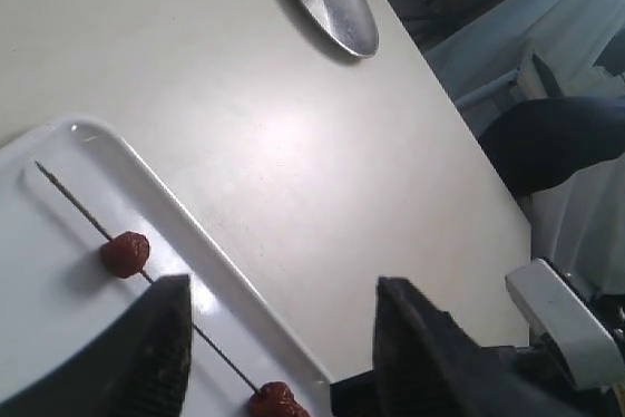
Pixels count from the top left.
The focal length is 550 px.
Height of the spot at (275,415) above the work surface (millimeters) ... 18
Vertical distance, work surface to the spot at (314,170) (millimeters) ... 0
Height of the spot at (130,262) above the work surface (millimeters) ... 17
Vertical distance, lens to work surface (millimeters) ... 246
